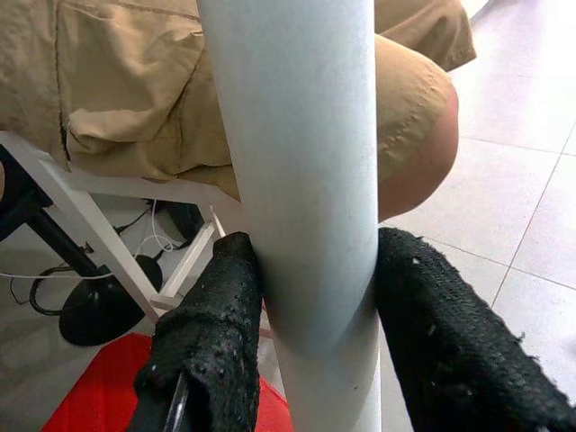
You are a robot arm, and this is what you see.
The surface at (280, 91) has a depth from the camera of 6 cm.
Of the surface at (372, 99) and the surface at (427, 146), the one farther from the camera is the surface at (427, 146).
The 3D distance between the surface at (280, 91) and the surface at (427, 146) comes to 25 cm.
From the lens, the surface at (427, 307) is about 6 cm away.
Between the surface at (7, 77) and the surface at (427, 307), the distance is 40 cm.
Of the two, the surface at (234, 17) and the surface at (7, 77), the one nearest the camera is the surface at (234, 17).
